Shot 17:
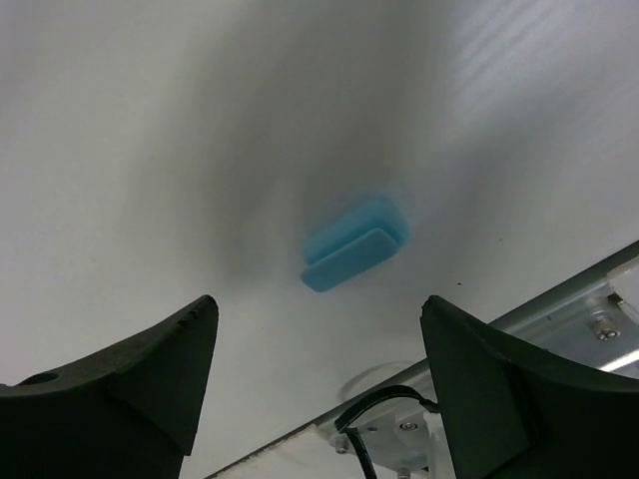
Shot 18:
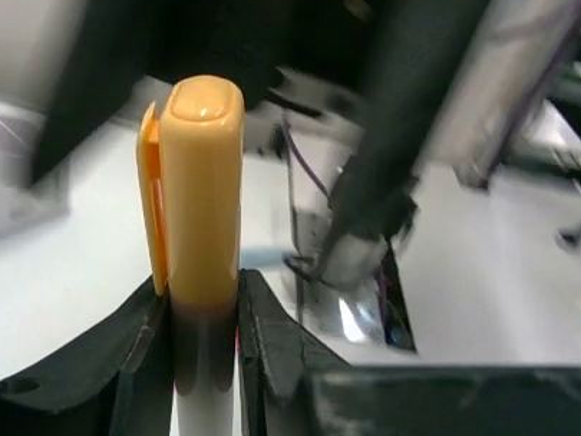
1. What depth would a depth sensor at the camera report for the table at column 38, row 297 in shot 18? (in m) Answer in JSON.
{"answer_m": 0.514}
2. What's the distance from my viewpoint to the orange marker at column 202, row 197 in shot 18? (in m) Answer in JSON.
{"answer_m": 0.099}
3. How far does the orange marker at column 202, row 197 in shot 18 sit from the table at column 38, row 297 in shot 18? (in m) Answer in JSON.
{"answer_m": 0.480}
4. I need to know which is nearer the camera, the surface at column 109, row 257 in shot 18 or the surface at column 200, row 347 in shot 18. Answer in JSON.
{"answer": "surface at column 200, row 347 in shot 18"}
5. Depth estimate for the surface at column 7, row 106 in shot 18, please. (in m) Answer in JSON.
{"answer_m": 0.770}
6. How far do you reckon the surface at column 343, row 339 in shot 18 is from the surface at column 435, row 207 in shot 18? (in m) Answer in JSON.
{"answer_m": 0.328}
